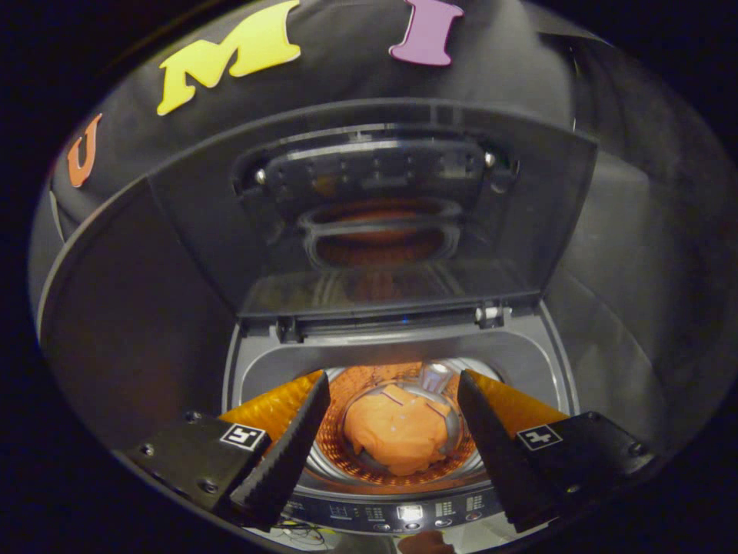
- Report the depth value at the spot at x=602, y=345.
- approximately 0.371 m
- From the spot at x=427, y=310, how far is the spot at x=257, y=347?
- approximately 0.197 m
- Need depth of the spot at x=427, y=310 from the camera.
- approximately 0.241 m
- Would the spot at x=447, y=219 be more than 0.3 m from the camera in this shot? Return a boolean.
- false
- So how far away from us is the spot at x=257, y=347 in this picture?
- approximately 0.256 m
